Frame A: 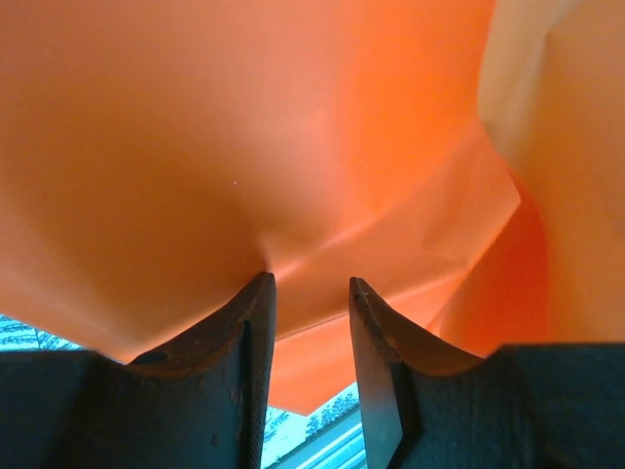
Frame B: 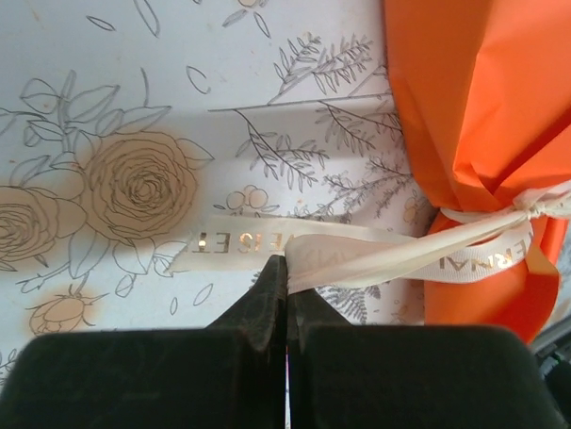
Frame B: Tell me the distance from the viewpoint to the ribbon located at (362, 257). Maybe 12.9 centimeters.
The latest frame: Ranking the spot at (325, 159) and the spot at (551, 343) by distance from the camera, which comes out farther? The spot at (551, 343) is deeper.
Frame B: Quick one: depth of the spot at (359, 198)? 19.3 centimeters or so.
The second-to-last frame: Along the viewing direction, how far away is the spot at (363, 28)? Approximately 11.0 centimeters.
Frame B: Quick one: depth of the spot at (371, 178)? Looks like 19.2 centimeters.
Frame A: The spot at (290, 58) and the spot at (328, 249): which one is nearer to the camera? That would be the spot at (290, 58).
